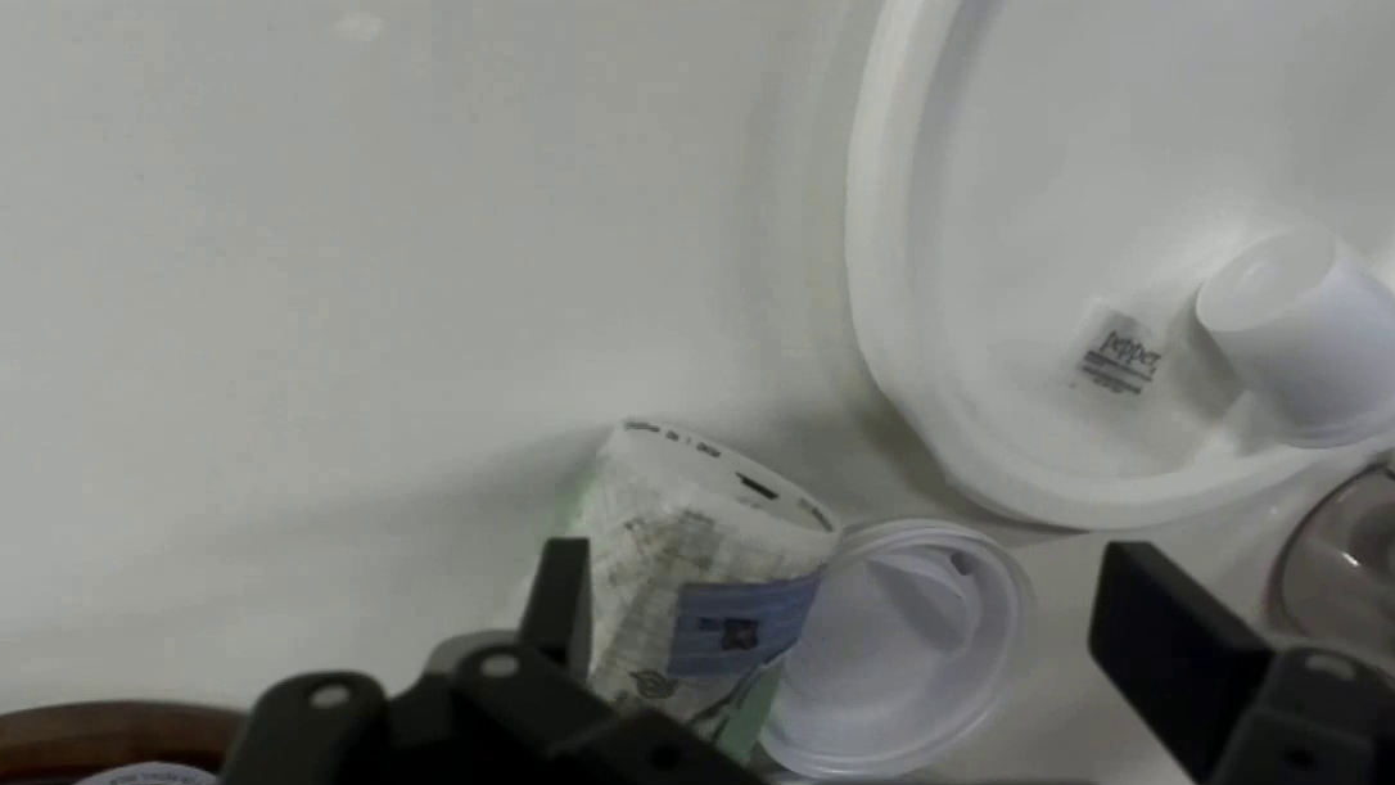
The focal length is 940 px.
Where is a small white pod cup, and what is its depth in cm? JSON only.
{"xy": [1319, 334], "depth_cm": 24.3}
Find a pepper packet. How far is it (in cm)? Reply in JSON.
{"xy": [1120, 350], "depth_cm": 27.2}
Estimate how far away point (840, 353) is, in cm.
25.2
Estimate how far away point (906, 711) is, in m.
0.312
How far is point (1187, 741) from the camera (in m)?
0.132
